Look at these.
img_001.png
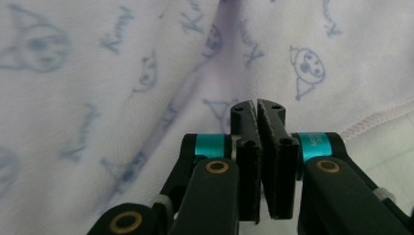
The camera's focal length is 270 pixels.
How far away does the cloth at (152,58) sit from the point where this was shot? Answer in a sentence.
The cloth at (152,58) sits 5 inches from the camera.
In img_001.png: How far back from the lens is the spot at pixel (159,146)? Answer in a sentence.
The spot at pixel (159,146) has a depth from the camera of 4 inches.
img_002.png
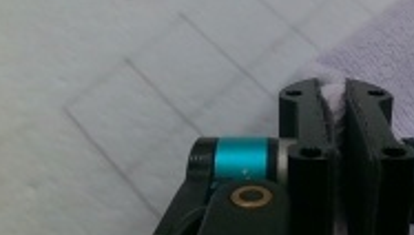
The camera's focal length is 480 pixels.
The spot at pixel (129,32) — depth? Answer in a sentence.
The spot at pixel (129,32) is at a depth of 5 inches.
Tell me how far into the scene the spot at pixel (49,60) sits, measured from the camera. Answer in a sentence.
The depth at the spot at pixel (49,60) is 5 inches.
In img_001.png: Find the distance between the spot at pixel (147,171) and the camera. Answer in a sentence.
The spot at pixel (147,171) lies at roughly 4 inches from the camera.
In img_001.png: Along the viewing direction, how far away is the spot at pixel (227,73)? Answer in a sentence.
From where the picture was taken, the spot at pixel (227,73) is about 5 inches away.
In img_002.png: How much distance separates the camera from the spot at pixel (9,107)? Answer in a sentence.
The spot at pixel (9,107) is at a depth of 5 inches.
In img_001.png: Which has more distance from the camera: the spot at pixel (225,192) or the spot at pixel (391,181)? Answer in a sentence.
Given the spot at pixel (391,181) and the spot at pixel (225,192), the farther one from the lens is the spot at pixel (391,181).
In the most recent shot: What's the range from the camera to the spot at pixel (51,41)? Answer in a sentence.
The picture puts the spot at pixel (51,41) at a depth of 5 inches.
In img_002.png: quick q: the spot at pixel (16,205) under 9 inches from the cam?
Yes
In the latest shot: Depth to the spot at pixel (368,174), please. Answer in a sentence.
The depth at the spot at pixel (368,174) is 3 inches.
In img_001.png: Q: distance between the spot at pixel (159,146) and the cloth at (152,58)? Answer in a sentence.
The direct distance between the spot at pixel (159,146) and the cloth at (152,58) works out to 2 inches.
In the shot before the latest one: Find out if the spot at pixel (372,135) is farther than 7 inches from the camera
No
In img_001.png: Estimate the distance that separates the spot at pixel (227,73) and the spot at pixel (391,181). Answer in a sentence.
The spot at pixel (391,181) lies at a distance from the spot at pixel (227,73) of about 4 inches.
